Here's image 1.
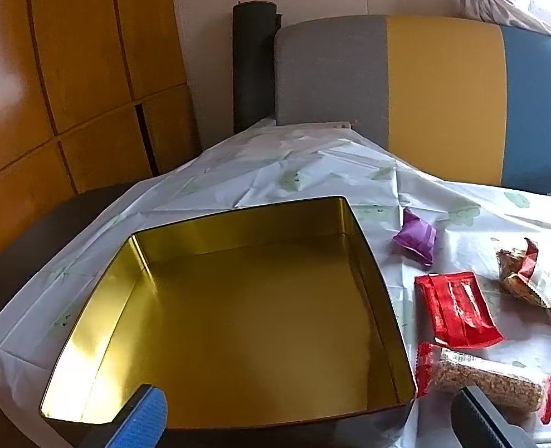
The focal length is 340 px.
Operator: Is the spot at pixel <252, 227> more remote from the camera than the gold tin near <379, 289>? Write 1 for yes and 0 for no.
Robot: 1
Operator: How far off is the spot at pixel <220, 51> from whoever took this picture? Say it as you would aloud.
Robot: One hundred thirty-seven centimetres
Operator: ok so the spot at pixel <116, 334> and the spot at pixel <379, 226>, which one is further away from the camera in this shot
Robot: The spot at pixel <379, 226>
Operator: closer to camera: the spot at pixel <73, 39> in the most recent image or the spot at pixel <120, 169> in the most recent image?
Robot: The spot at pixel <73, 39> in the most recent image
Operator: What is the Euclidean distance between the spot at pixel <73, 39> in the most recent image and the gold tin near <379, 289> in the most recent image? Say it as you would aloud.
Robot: One hundred thirteen centimetres
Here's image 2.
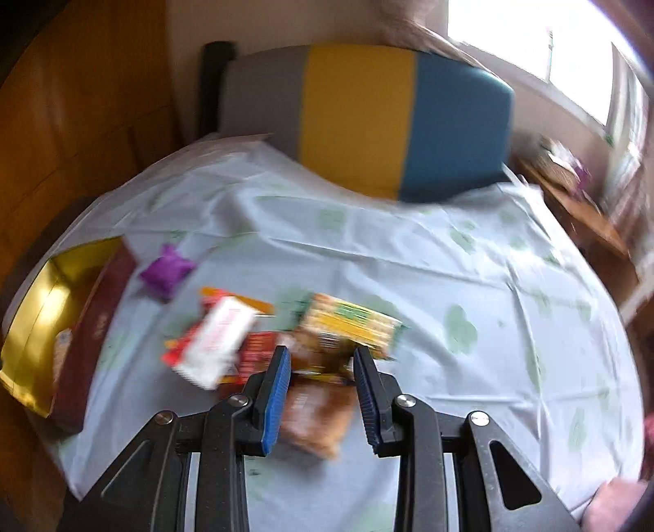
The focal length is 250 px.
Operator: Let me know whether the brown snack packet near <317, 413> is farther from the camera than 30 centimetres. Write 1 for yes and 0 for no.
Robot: 0
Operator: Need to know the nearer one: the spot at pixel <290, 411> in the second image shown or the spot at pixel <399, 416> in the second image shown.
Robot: The spot at pixel <399, 416> in the second image shown
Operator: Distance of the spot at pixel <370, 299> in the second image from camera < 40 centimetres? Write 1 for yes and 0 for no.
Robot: 1
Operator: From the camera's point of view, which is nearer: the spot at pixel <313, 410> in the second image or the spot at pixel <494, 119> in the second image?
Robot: The spot at pixel <313, 410> in the second image
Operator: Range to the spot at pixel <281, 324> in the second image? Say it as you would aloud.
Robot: Twenty-six centimetres
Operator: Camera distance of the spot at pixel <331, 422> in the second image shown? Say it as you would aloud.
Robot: Seventeen centimetres
